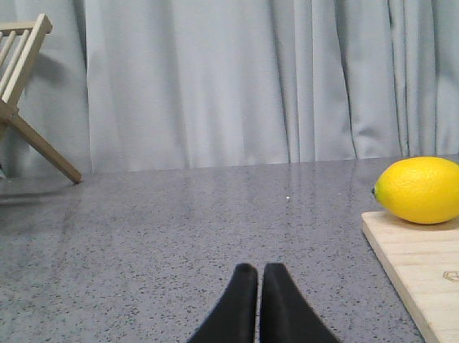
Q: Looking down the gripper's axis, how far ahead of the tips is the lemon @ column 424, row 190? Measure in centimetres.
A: 24 centimetres
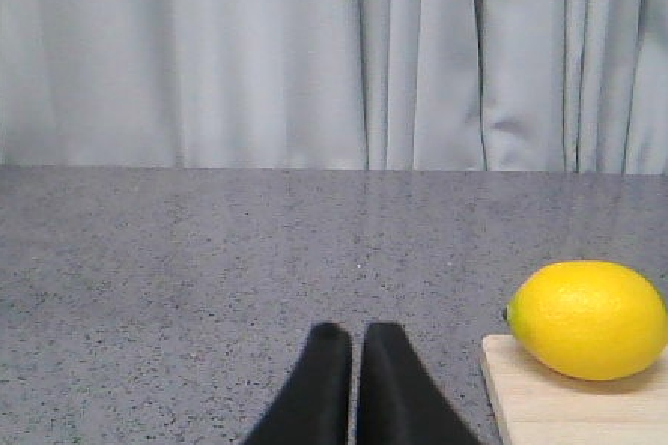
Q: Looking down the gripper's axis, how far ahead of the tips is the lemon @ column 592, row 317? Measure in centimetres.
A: 25 centimetres
